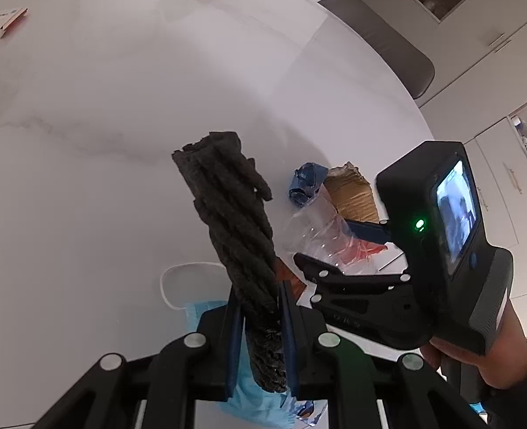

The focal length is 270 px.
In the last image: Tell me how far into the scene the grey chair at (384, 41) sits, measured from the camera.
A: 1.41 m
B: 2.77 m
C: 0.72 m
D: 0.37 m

C

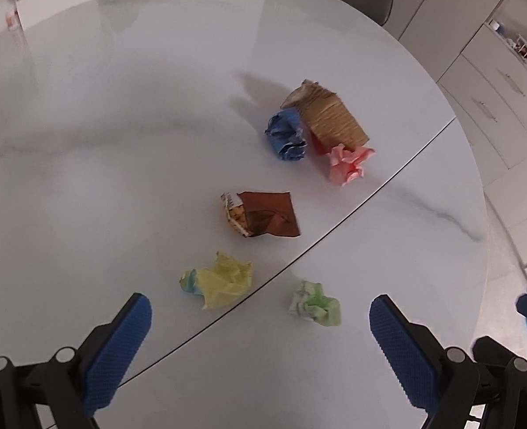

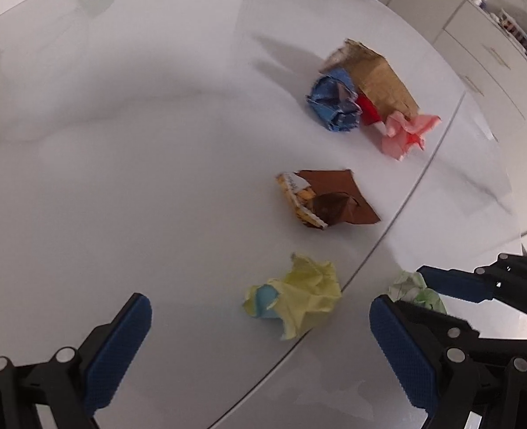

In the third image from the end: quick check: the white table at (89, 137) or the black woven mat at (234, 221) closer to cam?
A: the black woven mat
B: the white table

A

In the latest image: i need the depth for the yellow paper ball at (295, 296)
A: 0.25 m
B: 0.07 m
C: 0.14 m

C

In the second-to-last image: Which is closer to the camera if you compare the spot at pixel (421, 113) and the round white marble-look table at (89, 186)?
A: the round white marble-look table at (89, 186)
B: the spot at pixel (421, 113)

A

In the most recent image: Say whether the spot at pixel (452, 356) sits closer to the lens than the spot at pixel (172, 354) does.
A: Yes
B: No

A

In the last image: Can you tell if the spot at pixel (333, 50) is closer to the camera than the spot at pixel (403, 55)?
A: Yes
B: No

A

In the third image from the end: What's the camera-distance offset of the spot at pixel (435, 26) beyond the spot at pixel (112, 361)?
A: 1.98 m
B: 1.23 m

B

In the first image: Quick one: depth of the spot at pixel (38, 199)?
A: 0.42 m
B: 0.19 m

B

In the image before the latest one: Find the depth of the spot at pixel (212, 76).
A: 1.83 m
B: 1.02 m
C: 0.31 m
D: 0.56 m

C

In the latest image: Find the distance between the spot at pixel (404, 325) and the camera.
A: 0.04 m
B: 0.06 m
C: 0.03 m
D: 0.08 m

D

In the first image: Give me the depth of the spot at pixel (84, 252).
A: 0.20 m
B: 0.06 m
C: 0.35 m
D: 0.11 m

A

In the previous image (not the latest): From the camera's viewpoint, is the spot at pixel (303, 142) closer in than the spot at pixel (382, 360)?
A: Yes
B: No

B

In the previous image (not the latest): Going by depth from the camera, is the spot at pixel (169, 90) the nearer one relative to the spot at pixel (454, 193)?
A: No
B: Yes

B

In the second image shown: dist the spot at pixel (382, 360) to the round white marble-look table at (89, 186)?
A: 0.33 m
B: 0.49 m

A

